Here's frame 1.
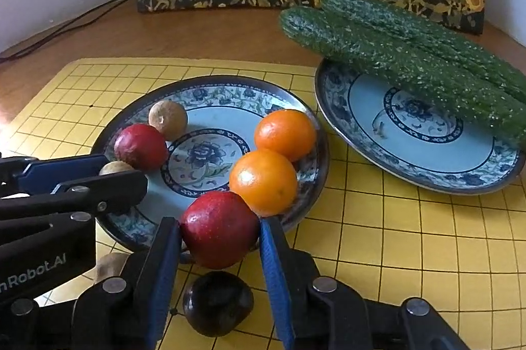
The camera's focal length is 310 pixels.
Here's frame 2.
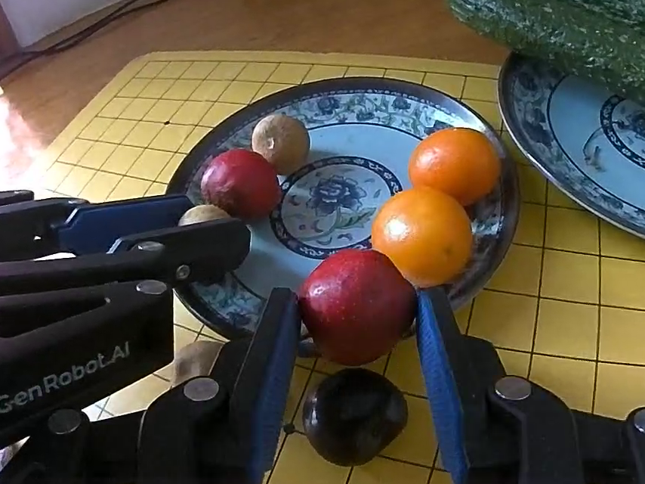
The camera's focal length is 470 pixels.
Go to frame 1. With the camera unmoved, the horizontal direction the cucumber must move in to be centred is left.
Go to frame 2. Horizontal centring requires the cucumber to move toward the left.
